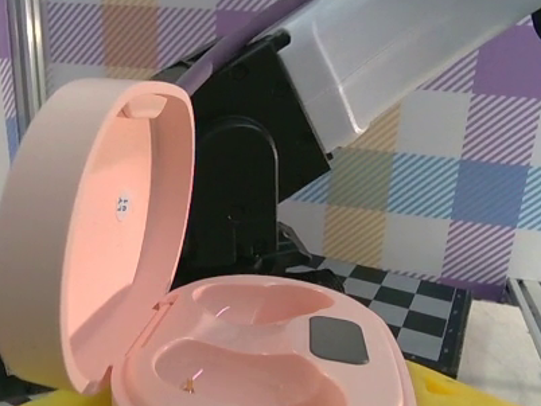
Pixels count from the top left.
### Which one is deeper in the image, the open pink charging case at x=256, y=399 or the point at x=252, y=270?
The point at x=252, y=270

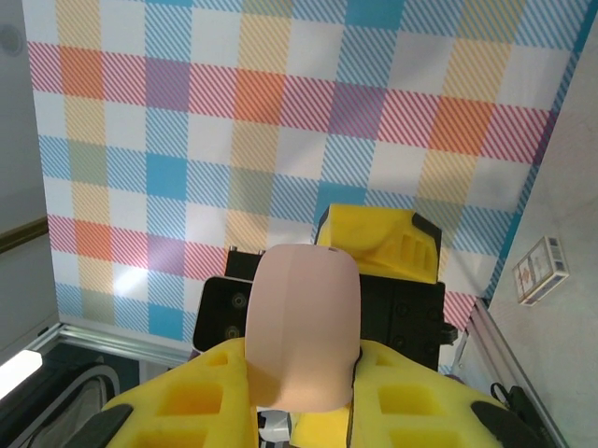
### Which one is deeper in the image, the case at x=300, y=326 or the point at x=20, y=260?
The point at x=20, y=260

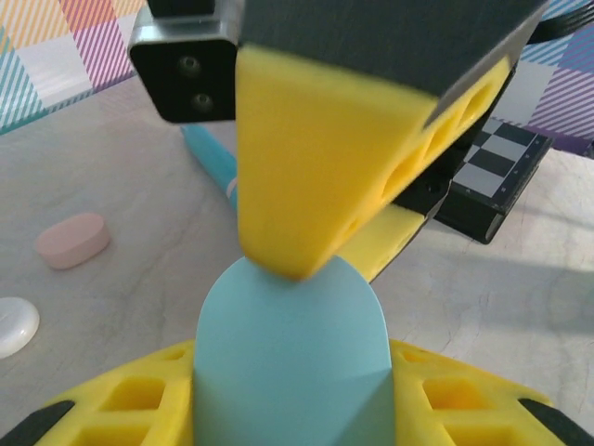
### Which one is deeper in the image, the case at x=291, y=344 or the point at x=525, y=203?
The point at x=525, y=203

